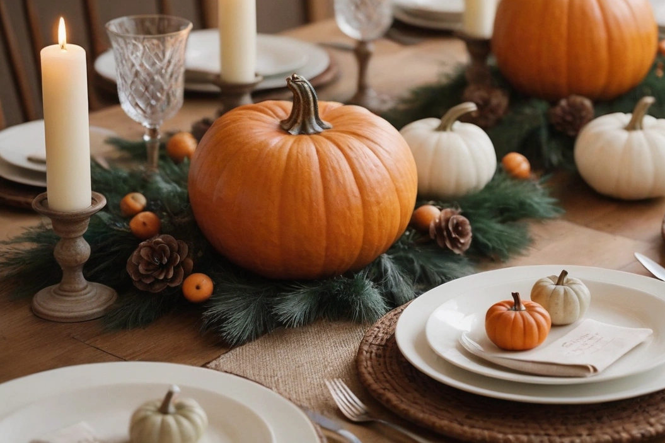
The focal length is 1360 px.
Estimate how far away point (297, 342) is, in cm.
120.5
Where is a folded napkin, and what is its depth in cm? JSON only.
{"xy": [564, 351], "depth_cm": 111.9}
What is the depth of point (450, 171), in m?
1.443
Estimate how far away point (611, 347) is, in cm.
112.1
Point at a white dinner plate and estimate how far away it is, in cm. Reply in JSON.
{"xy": [558, 392], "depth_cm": 108.8}
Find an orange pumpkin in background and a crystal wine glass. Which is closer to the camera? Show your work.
Orange pumpkin in background: pixel (302, 185), depth ≈ 124.4 cm
Crystal wine glass: pixel (150, 70), depth ≈ 141.5 cm
Comparison: 124.4 < 141.5
Answer: orange pumpkin in background
